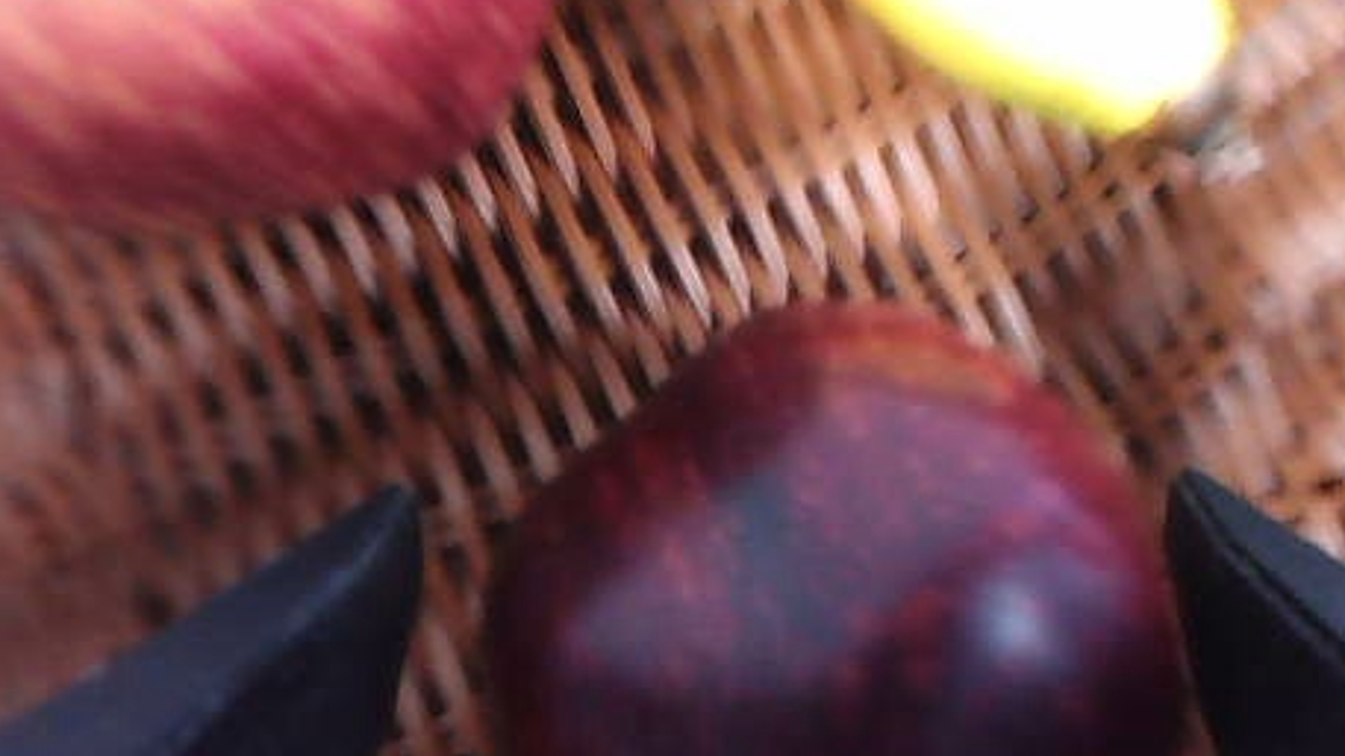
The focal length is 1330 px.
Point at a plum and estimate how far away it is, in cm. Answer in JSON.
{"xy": [834, 619], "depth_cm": 9.8}
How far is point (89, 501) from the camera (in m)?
0.151
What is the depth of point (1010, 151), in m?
0.169
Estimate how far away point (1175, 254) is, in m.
0.167
